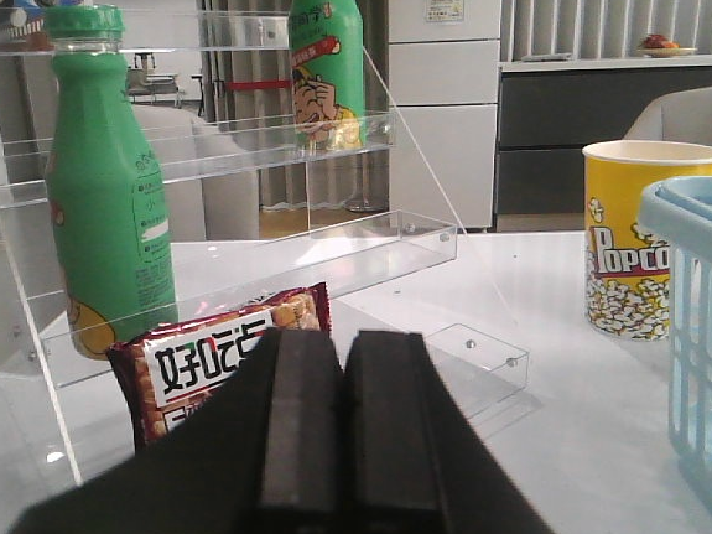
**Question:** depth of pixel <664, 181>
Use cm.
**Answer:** 40.1 cm.

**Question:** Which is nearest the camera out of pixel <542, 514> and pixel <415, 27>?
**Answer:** Pixel <542, 514>.

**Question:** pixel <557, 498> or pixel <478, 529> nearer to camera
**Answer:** Pixel <478, 529>.

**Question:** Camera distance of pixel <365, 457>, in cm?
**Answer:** 7.7 cm.

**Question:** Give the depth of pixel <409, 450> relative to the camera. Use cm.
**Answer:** 7.9 cm.

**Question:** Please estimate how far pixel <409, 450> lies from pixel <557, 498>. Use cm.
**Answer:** 36.7 cm.

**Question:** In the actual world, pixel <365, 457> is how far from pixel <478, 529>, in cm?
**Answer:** 1.6 cm.

